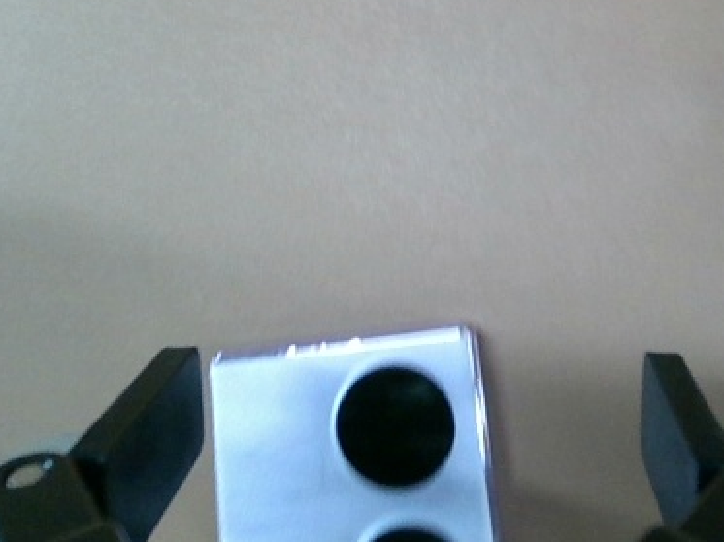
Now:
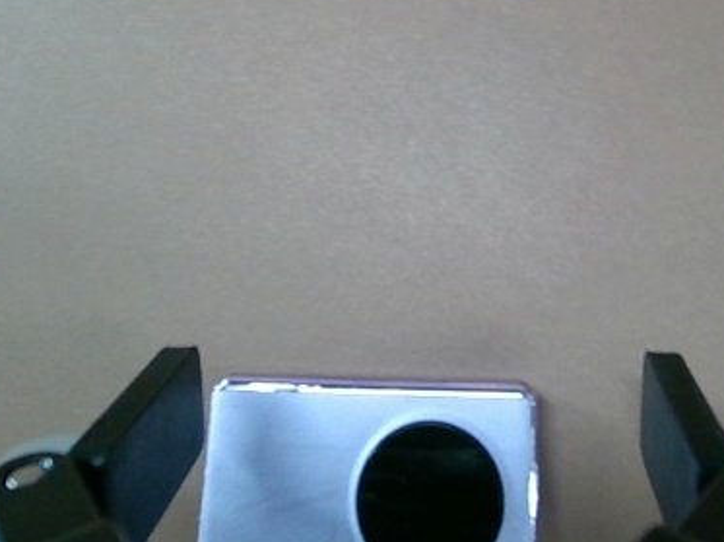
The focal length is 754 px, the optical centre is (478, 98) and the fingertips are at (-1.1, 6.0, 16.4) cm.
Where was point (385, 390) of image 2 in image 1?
[349, 344]
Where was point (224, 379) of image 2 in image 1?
[215, 356]
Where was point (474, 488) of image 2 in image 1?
[429, 417]
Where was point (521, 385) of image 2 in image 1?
[464, 326]
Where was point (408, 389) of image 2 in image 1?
[369, 340]
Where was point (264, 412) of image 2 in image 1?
[254, 378]
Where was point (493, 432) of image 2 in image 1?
[440, 369]
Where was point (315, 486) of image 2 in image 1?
[304, 432]
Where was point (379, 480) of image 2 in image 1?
[352, 420]
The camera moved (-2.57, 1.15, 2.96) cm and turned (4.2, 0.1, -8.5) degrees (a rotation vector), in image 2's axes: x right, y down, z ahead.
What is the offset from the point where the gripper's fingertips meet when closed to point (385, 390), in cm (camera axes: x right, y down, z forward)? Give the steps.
Match in image 1: (349, 344)
Lens distortion: small
Corrected for the turn = (349, 344) rotated by (-4.2, -0.1, 8.5) degrees = (304, 384)
Disparity in x = 304 − 385 = -81 px
Pixels from centre = 304 − 478 = -174 px
Depth = (focal length × move right − pixels from centre × move ahead) / disparity = (754 × (-2.57) − (-174) × 2.96) / (-81) = (-1937.78 − (-515.04)) / (-81) = -1422.74 / (-81) = 17.6 cm
Right of the camera = (x − centre x) × depth / focal length = (385 − 478) × 17.6 / 754 = -2.2 cm
Down from the camera = (y − centre y) × depth / focal length = (390 − 98) × 17.6 / 754 = 6.8 cm
From the fingertips = (right, down, depth) − fingertips = (-2.2, 6.8, 17.6) − (-1.1, 6.0, 16.4) = (-1.1, 0.8, 1.2) cm
Between the fingers? maybe
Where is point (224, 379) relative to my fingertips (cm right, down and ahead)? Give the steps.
Match in image 1: (215, 356)
Lens distortion: small
Corrected for the turn = (215, 356) rotated by (-4.2, -0.1, 8.5) degrees = (166, 376)
Disparity in x = 166 − 224 = -58 px
Pixels from centre = 166 − 478 = -312 px
Depth = (focal length × move right − pixels from centre × move ahead) / disparity = (754 × (-2.57) − (-312) × 2.96) / (-58) = (-1937.78 − (-923.52)) / (-58) = -1014.26 / (-58) = 17.5 cm
Right of the camera = (x − centre x) × depth / focal length = (224 − 478) × 17.5 / 754 = -5.9 cm
Down from the camera = (y − centre y) × depth / focal length = (379 − 98) × 17.5 / 754 = 6.5 cm
From the fingertips = (right, down, depth) − fingertips = (-5.9, 6.5, 17.5) − (-1.1, 6.0, 16.4) = (-4.8, 0.5, 1.1) cm
Between the fingers? maybe
